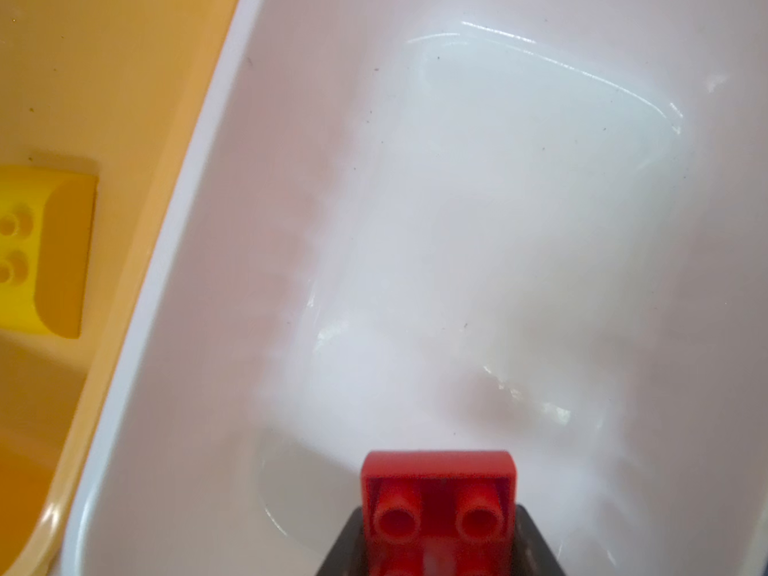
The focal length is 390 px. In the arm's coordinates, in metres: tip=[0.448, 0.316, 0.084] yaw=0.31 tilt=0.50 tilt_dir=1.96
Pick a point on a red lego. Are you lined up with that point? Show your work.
Red lego: pixel (437, 498)
Spot straight below the gripper: (431, 528)
Gap right in the picture ≈ 0.002 m
Gap up in the picture ≈ 0.013 m
Picture right, in the arm's axes = (cos(yaw), sin(yaw)) = (cos(0.31), sin(0.31)) = (0.952, 0.305)
Picture up, in the arm's axes = (-sin(yaw), cos(yaw)) = (-0.305, 0.952)
Move = gap right × picture right + gap up × picture up = 0.002 × (0.952, 0.305) + 0.013 × (-0.305, 0.952) = (-0.002, 0.013) m
Goal = tip + move = (0.448, 0.316) + (-0.002, 0.013) = (0.446, 0.329) m
Length of the move = √((-0.002)² + 0.013²) = 0.013 m
Lined up (within 0.02 m)? 0.013 < 0.02, so yes
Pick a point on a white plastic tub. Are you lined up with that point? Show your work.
White plastic tub: pixel (529, 211)
Spot straight below the gripper: (431, 528)
Gap right in the picture ≈ 0.037 m
Gap up in the picture ≈ 0.088 m
Picture right, in the arm's axes = (cos(yaw), sin(yaw)) = (cos(0.31), sin(0.31)) = (0.952, 0.305)
Picture up, in the arm's axes = (-sin(yaw), cos(yaw)) = (-0.305, 0.952)
Move = gap right × picture right + gap up × picture up = 0.037 × (0.952, 0.305) + 0.088 × (-0.305, 0.952) = (0.008, 0.095) m
Goal = tip + move = (0.448, 0.316) + (0.008, 0.095) = (0.456, 0.411) m
Length of the move = √(0.008² + 0.095²) = 0.095 m
Lined up (within 0.02 m)? 0.095 ≥ 0.02, so no
